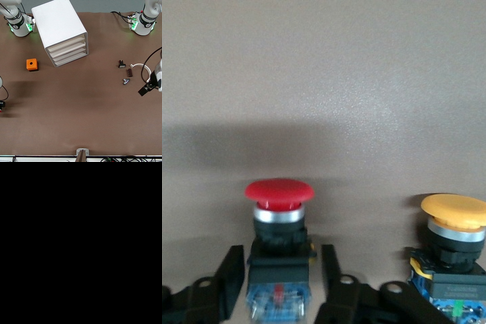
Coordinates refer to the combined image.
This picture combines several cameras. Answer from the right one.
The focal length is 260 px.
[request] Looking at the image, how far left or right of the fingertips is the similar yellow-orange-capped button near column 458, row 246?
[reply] Right by 96 millimeters.
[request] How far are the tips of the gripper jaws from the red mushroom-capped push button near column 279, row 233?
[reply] About 37 millimeters.
